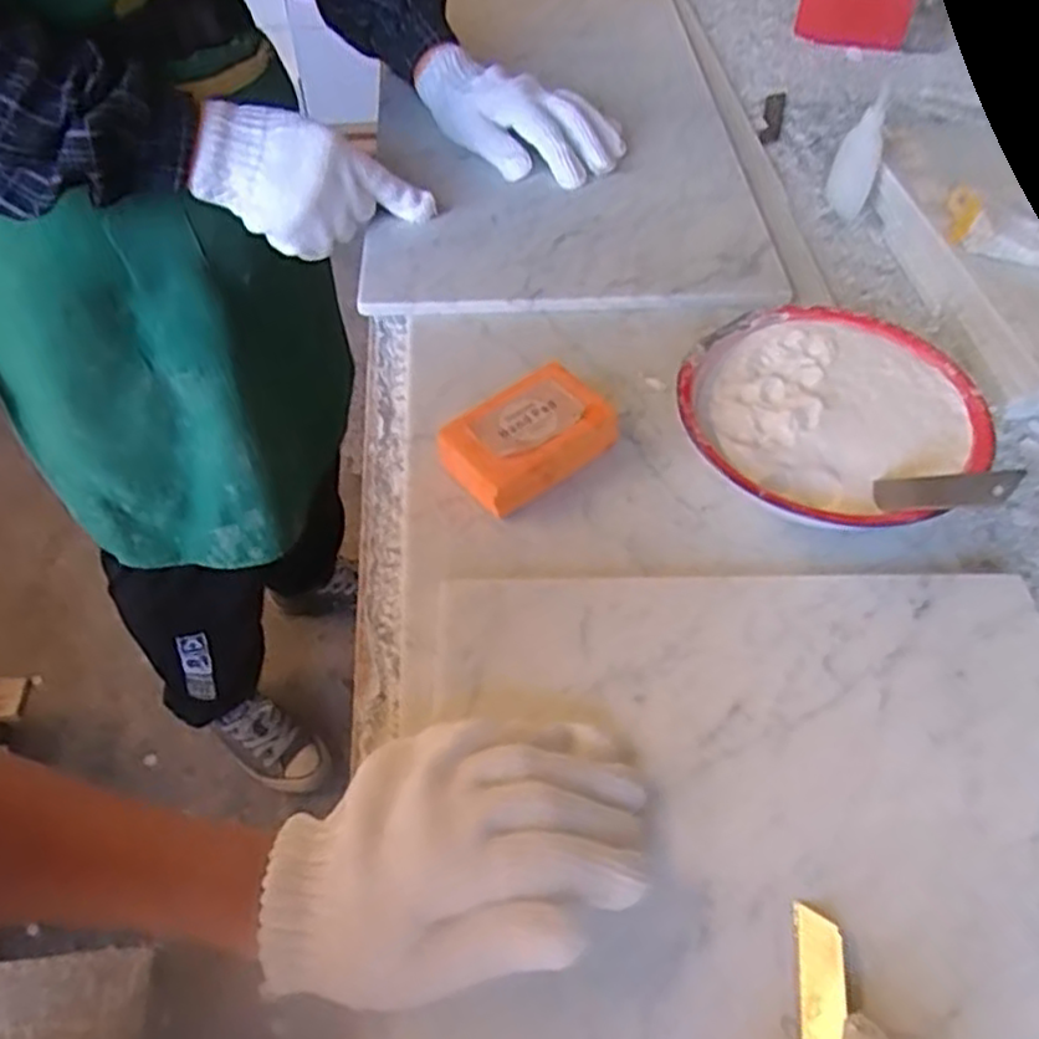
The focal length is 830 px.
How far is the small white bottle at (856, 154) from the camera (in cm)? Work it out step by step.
Endpoints: (887, 86), (840, 220)
True size ≈ 11.6 cm
Size in the image = √((887 - 840)² + (220 - 86)²) = 142 px
Depth = focal length × true size / size in the image = 830 × 11.6 / 142 = 67.8 cm
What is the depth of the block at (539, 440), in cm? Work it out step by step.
Endpoints: (457, 482), (597, 392)
True size ≈ 9.6 cm
Size in the image = √((597 - 457)² + (482 - 392)²) = 166 px
Depth = focal length × true size / size in the image = 830 × 9.6 / 166 = 48.0 cm
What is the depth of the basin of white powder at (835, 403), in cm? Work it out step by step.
Endpoints: (675, 383), (994, 454)
True size ≈ 18.9 cm
Size in the image = √((994 - 675)² + (454 - 383)²) = 327 px
Depth = focal length × true size / size in the image = 830 × 18.9 / 327 = 48.0 cm
